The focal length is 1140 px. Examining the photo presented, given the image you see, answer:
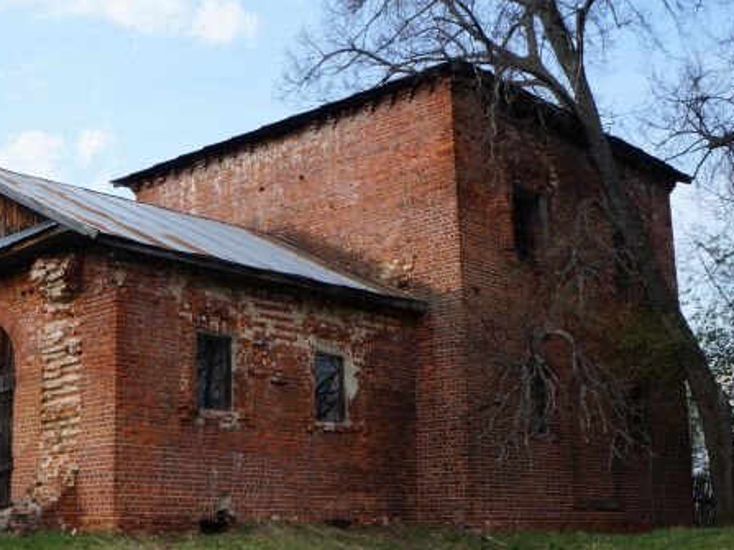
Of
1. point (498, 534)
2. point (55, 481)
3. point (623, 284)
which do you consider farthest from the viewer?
point (623, 284)

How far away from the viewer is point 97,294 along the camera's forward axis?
13850 millimetres

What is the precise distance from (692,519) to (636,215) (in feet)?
19.8

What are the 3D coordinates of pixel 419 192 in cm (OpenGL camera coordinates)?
(81, 129, -1817)

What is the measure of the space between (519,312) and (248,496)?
585cm

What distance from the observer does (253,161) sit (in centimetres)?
2085

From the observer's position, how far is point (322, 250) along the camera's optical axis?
1930 cm

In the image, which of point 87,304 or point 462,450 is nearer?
point 87,304

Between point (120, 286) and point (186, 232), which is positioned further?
point (186, 232)

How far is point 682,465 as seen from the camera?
2149 cm

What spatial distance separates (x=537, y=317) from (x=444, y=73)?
4161 millimetres

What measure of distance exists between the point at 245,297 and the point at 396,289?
3512 millimetres

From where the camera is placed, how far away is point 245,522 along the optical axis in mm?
14435

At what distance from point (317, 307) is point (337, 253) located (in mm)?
2944

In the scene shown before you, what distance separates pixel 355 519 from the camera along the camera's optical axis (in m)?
16.1

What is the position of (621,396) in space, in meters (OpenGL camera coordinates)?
(4.13, -1.99, -19.12)

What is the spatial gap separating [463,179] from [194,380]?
584 cm

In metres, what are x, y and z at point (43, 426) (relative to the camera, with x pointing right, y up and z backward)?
(-4.10, -1.92, -14.16)

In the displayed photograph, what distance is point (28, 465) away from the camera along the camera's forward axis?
14407 mm

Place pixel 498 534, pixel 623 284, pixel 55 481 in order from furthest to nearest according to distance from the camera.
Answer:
pixel 623 284, pixel 498 534, pixel 55 481

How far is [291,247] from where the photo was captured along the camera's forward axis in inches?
762

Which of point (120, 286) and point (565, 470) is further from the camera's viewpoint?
point (565, 470)

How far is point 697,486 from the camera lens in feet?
82.6
